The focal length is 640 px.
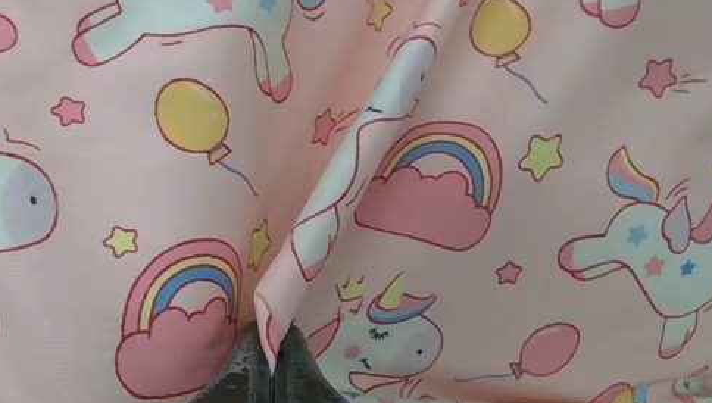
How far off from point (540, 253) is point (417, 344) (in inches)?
1.57

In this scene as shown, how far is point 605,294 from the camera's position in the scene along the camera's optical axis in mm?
179

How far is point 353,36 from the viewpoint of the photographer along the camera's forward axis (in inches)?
6.28

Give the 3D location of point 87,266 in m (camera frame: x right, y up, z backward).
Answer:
(-0.056, -0.013, -0.126)

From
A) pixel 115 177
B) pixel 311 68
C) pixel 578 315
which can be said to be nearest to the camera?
pixel 115 177

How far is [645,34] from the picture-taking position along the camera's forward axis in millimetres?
175

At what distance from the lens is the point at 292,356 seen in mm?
115

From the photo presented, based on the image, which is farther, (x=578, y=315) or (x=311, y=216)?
(x=578, y=315)

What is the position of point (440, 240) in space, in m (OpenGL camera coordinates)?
(0.020, -0.010, -0.161)

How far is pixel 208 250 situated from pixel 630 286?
11.8 cm

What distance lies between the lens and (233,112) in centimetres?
13.4

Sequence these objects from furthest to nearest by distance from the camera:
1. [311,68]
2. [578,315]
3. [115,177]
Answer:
1. [578,315]
2. [311,68]
3. [115,177]

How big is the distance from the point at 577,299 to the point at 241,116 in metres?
0.103

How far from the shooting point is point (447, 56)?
0.520 ft

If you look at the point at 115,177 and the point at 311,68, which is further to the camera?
the point at 311,68

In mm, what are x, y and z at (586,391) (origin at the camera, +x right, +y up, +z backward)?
(65, -54, -184)

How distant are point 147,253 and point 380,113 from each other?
58mm

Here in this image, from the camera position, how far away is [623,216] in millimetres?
176

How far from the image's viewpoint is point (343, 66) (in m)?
0.159

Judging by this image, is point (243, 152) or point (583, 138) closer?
point (243, 152)

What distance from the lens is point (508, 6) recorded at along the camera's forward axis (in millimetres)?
164

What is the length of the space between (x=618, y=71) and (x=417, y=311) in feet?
0.261

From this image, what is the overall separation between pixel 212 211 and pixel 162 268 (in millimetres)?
16
